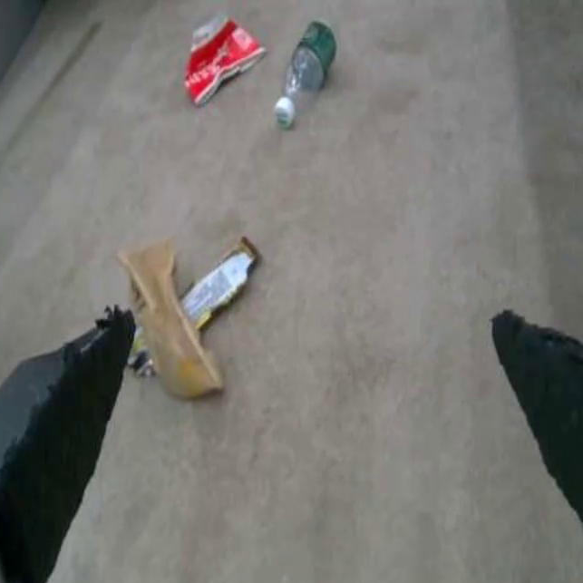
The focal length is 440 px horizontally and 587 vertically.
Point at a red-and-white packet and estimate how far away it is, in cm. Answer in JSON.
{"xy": [222, 59], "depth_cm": 84.4}
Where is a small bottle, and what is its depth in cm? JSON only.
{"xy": [306, 72], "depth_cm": 70.9}
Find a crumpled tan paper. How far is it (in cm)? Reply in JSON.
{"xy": [166, 323], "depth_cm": 47.9}
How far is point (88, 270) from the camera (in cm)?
65.5
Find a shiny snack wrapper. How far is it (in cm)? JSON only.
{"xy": [214, 286], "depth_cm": 55.1}
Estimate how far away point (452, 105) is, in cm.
64.3
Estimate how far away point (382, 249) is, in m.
0.538
